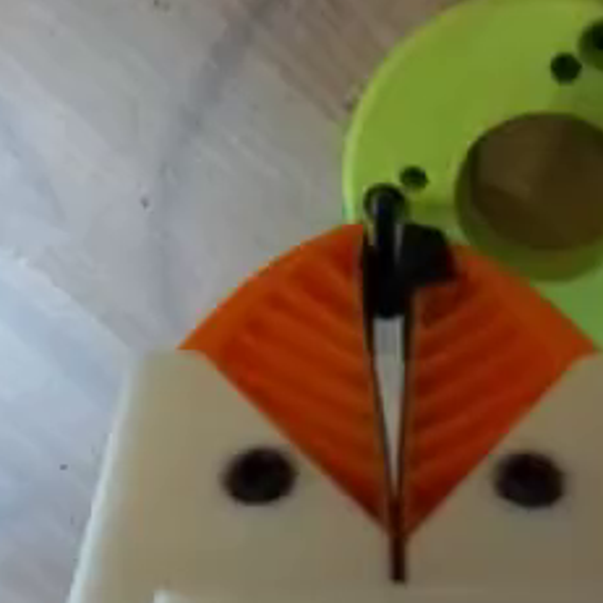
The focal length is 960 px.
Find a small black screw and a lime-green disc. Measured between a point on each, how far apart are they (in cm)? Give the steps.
Small black screw: at (262, 476), depth ≈ 14.6 cm
Lime-green disc: at (546, 50), depth ≈ 19.8 cm
Offset in the image plane ≈ 9.2 cm
Depth offset = 19.8 - 14.6 = 5.2 cm
Straight-line distance = √(offset in the image plane² + depth offset²) = √(9.2² + 5.2²) = 10.6 cm
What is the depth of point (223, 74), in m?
0.23
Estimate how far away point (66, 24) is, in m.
0.24
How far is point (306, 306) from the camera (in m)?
0.18
